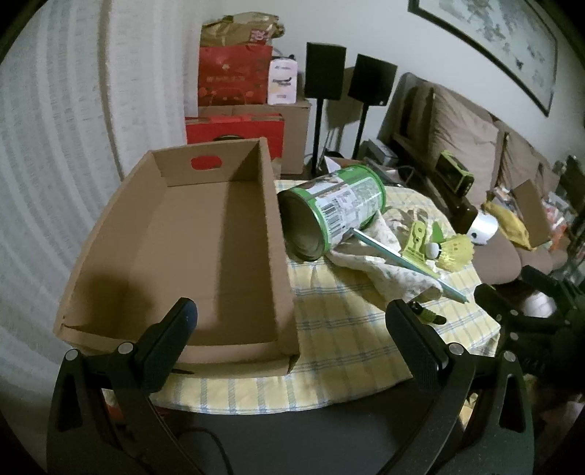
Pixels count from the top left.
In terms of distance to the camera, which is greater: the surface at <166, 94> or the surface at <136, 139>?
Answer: surface at <166, 94>
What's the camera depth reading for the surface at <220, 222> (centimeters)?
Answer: 34.8
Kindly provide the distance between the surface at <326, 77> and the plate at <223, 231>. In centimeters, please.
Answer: not visible
